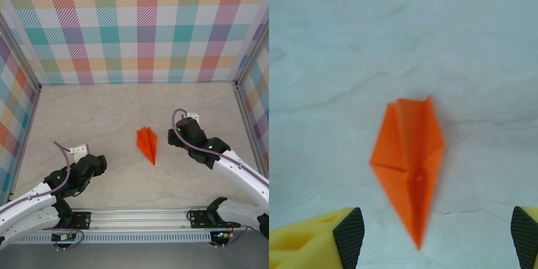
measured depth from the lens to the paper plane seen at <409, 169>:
274 mm
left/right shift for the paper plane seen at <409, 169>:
32 mm left
